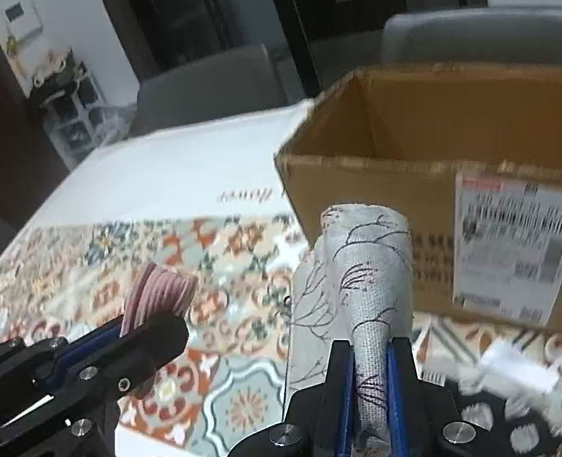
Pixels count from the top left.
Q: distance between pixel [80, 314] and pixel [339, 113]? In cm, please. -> About 40.8 centimeters apart.
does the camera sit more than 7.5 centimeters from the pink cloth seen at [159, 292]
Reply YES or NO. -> YES.
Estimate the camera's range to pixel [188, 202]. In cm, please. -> That's 60.3 centimeters.
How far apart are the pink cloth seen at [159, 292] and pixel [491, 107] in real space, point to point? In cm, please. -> Around 28.9 centimeters, point to point.
